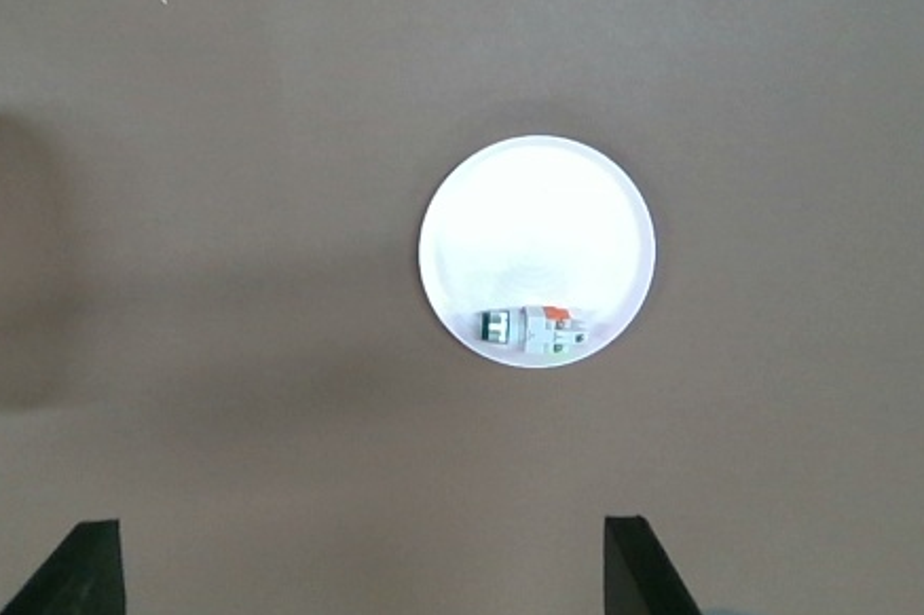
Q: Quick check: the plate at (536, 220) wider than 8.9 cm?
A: Yes.
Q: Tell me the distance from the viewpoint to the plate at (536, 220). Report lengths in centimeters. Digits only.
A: 65.6
